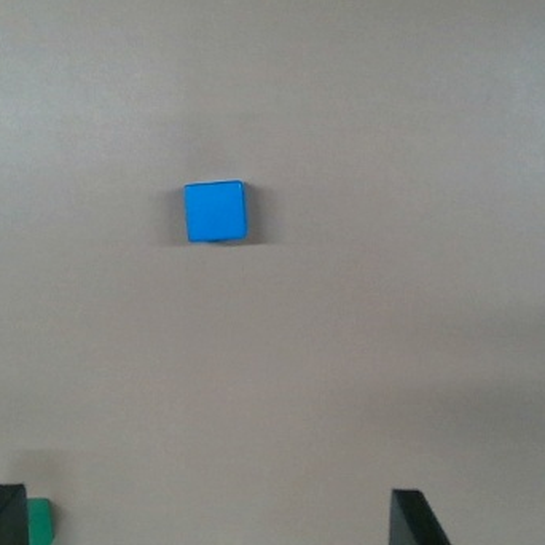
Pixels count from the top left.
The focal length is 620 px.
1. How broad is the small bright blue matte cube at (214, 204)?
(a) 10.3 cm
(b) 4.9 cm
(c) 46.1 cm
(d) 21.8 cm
b
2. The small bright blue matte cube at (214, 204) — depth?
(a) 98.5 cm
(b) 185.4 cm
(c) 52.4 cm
c
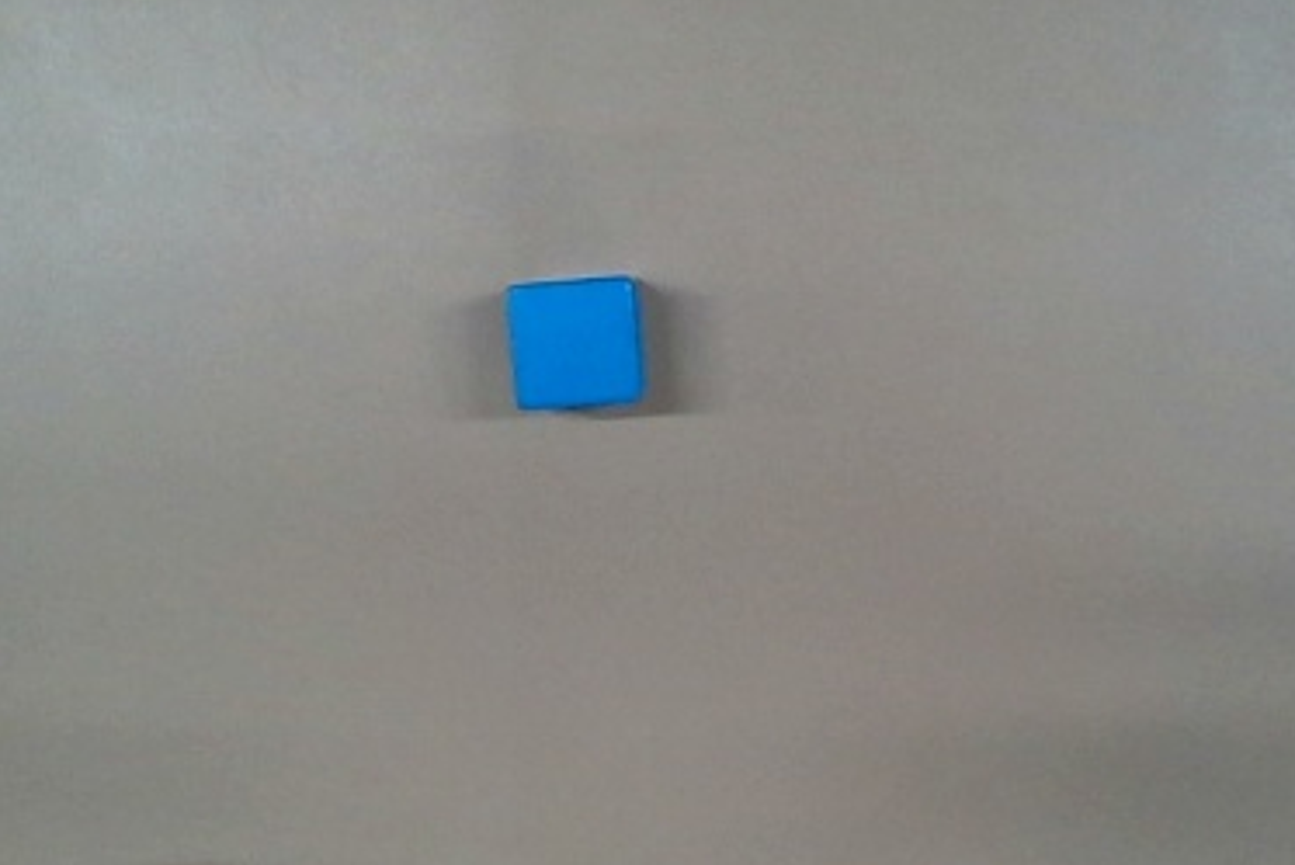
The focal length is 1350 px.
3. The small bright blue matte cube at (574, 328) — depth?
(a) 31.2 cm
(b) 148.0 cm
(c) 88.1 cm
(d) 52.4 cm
d
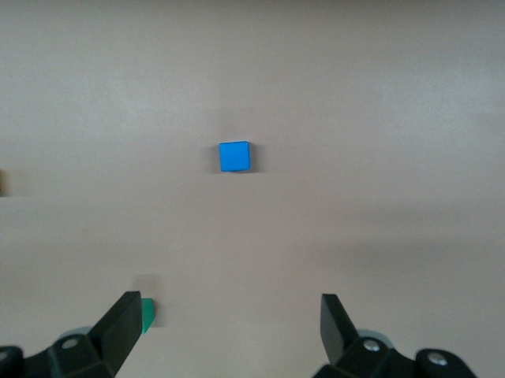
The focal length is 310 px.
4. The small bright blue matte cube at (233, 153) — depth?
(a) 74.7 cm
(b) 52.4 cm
b
